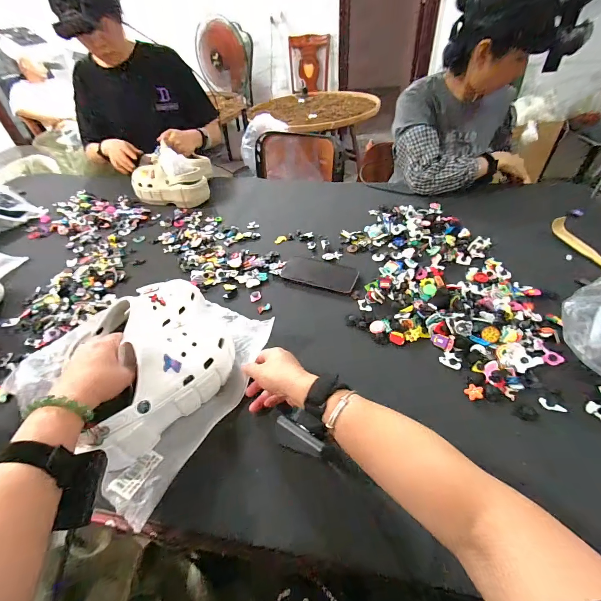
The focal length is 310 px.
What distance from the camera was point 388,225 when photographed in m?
0.77

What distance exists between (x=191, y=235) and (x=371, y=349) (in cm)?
56.0

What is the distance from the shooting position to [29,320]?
0.65 m

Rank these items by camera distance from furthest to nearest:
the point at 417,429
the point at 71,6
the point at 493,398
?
the point at 71,6
the point at 493,398
the point at 417,429

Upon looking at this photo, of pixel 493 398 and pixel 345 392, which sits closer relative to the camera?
pixel 345 392

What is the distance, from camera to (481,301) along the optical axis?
575 mm

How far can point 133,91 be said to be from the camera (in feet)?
3.65

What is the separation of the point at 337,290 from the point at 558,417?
39.5 centimetres

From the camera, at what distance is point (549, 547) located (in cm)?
21.6

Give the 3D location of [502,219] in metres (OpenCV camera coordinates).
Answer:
(0.681, -0.272, 1.051)

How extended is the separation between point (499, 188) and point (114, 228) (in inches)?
47.11

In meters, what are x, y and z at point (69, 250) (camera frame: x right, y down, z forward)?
(-0.610, -0.133, 0.823)

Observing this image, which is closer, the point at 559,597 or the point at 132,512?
the point at 559,597

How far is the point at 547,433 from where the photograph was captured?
0.43m

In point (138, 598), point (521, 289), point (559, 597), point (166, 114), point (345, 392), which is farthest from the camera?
point (166, 114)

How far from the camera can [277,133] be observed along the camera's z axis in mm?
2637

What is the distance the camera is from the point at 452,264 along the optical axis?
2.228ft

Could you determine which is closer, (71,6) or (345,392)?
(345,392)

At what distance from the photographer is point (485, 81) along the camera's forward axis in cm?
86.4

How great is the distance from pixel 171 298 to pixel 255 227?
0.38 m

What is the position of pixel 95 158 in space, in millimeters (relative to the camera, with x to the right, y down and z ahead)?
(-730, -505, 1109)

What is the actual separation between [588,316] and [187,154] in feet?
3.81

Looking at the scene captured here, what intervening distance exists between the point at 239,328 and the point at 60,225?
72.6 centimetres
